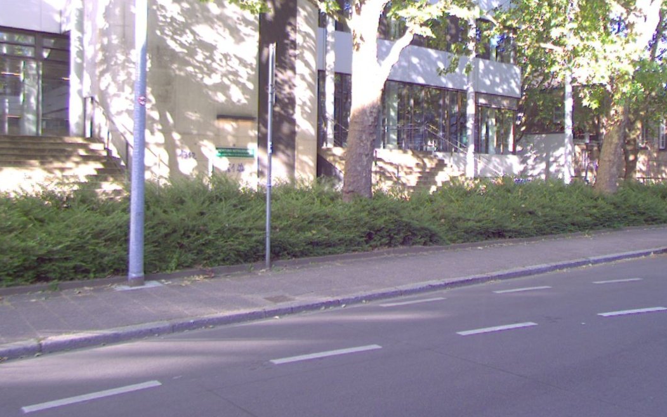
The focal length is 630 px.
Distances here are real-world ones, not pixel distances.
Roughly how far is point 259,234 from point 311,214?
4.34 feet

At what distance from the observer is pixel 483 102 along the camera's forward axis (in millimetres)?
32288

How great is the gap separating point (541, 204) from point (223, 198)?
7817mm

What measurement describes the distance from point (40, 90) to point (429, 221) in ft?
47.9

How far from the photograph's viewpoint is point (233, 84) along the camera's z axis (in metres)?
18.0

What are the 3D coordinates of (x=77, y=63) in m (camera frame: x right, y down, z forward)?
(-6.59, -3.59, 16.28)

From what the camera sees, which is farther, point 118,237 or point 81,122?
point 81,122

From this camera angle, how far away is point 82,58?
645 inches

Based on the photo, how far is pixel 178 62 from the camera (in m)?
16.9

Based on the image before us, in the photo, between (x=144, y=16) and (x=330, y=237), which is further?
(x=330, y=237)

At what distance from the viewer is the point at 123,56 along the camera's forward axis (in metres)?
16.5

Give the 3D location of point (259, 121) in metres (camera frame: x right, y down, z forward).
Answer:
(-2.17, -2.48, 18.58)

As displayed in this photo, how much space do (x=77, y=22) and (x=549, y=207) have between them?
41.3 ft

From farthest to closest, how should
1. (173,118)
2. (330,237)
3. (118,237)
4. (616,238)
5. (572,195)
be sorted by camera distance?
(173,118) → (572,195) → (616,238) → (330,237) → (118,237)

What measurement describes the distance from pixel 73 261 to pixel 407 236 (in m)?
5.92

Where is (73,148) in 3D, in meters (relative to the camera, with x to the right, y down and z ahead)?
(-6.33, -1.43, 15.57)

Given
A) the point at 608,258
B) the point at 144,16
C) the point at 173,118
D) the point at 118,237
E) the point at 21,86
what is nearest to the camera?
the point at 144,16

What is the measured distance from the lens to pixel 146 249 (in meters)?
8.53

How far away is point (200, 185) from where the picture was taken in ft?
34.9

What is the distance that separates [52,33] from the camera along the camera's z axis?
19.7 meters

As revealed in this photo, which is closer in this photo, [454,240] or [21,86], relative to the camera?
[454,240]

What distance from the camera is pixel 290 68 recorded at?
19.1m

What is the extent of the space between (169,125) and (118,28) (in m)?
2.74
